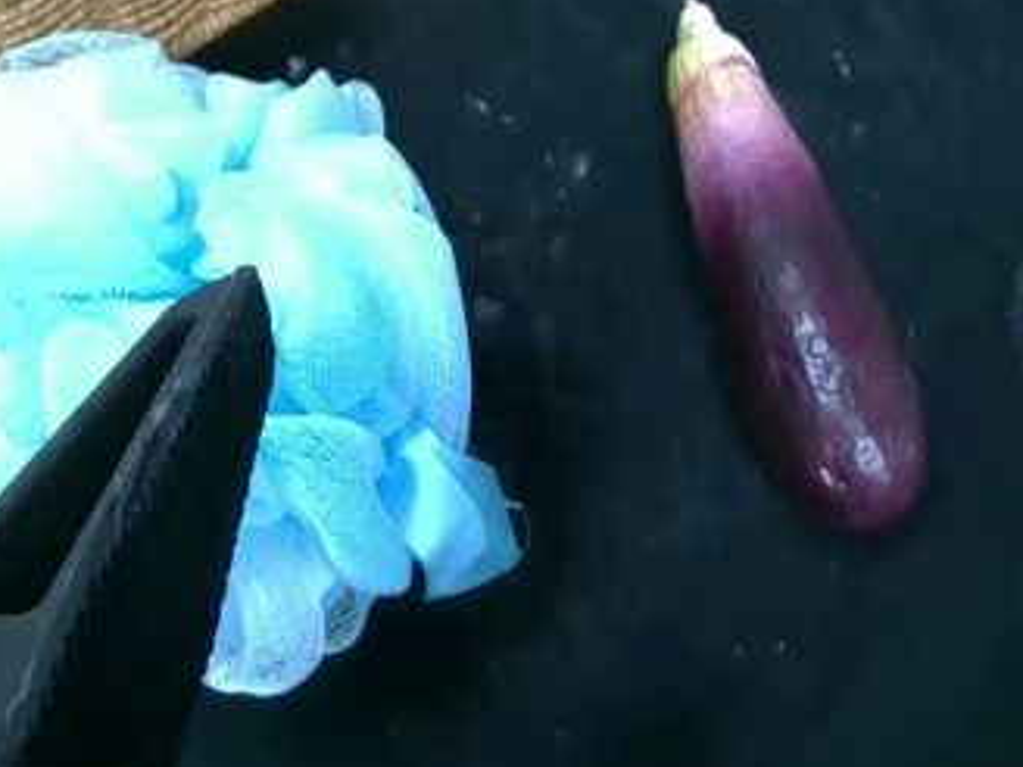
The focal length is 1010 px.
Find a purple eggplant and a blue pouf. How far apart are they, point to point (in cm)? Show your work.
Purple eggplant: at (796, 310), depth ≈ 26.2 cm
Blue pouf: at (79, 297), depth ≈ 16.6 cm
Difference across the image ≈ 14.1 cm
Depth difference = 26.2 - 16.6 = 9.6 cm
Straight-line distance = √(difference across the image² + depth difference²) = √(14.1² + 9.6²) = 17.1 cm
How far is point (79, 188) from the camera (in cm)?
16.3
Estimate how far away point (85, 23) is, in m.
0.26
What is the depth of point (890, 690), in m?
0.26
